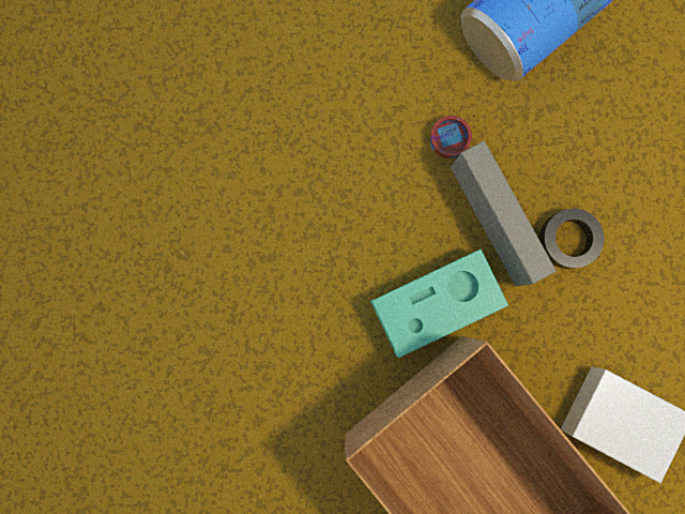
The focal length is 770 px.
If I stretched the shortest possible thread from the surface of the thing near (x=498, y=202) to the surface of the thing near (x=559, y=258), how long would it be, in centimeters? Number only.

1.4

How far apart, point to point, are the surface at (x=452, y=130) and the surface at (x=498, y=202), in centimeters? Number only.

9.7

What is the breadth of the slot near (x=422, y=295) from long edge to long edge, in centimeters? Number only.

0.7

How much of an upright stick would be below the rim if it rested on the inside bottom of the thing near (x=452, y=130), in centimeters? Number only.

1.1

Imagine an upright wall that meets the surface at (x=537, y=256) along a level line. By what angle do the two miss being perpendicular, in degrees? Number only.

0

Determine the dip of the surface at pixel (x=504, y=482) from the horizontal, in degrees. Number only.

0

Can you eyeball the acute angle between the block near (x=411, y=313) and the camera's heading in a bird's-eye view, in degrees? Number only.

65

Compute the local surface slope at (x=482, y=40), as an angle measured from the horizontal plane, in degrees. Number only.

90

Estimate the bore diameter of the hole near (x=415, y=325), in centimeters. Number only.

1.2

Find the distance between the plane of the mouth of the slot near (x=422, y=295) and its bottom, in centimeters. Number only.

0.7

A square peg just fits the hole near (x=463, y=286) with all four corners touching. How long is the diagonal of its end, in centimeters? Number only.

2.6

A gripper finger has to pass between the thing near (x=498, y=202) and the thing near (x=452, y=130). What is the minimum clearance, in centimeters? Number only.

0.5

